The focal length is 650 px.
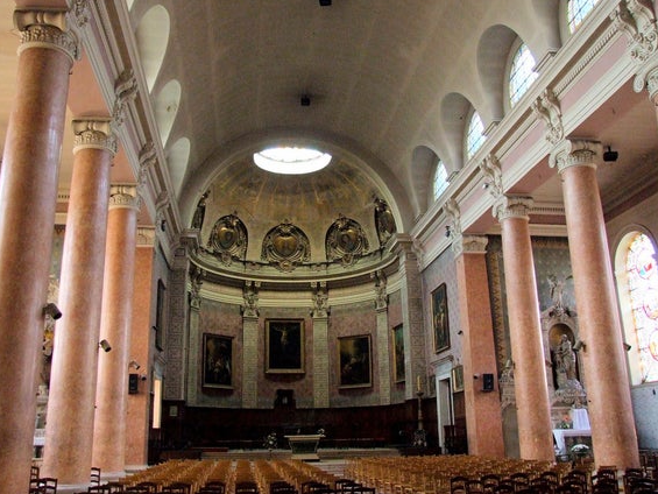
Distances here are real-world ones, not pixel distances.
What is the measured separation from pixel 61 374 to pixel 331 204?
2304 cm

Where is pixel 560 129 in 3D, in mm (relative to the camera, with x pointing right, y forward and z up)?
(5493, 15583, 2779)

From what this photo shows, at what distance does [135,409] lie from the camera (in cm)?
1936

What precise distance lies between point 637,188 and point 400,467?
12831 mm

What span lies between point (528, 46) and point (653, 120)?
415 cm

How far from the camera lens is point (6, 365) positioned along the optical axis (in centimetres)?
834

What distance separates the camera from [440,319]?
83.5 feet

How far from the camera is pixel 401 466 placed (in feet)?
46.6

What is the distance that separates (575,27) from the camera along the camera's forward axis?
14.9 metres

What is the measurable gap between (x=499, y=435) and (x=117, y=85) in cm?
1556

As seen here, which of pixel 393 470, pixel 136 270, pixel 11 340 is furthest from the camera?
pixel 136 270

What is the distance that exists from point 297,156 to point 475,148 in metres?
13.9

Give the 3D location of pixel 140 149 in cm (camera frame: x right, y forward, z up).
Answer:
(-510, 1745, 263)

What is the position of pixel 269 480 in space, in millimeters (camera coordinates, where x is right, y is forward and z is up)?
(-1040, 11450, -4078)

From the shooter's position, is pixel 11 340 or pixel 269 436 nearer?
pixel 11 340

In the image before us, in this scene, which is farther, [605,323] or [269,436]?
[269,436]

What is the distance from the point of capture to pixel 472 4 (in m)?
17.9

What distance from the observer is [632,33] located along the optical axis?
40.7ft

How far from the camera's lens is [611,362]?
13922 mm

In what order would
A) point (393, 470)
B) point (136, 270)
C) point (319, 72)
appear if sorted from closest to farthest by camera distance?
point (393, 470) < point (136, 270) < point (319, 72)

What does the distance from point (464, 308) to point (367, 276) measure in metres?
10.5

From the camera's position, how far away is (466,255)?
22.5 meters

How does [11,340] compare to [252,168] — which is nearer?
[11,340]
